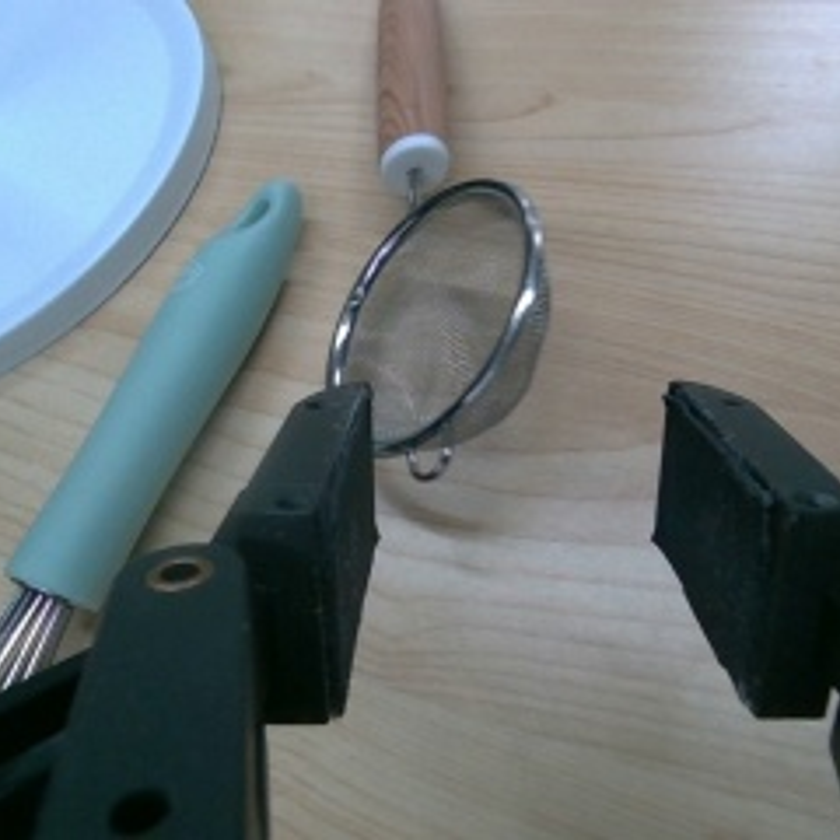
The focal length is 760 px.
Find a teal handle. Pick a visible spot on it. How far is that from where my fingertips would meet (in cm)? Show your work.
Where the fingertips would meet: pixel (533, 463), depth: about 11.2 cm
Teal handle: pixel (85, 530), depth: about 16.9 cm
Forward = object depth - fingertip depth = 16.9 - 11.2 = 5.7 cm
Right of the fingertips: about -9.6 cm
Down from the fingertips: about 1.8 cm
Total distance = sqrt(forward^2 + right^2 + down^2) = sqrt(5.7^2 + (-9.6)^2 + 1.8^2) = 11.3 cm
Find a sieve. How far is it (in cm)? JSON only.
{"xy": [442, 323], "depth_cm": 20.4}
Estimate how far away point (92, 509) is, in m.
0.172
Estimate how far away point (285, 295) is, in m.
0.219
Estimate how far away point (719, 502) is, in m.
0.087
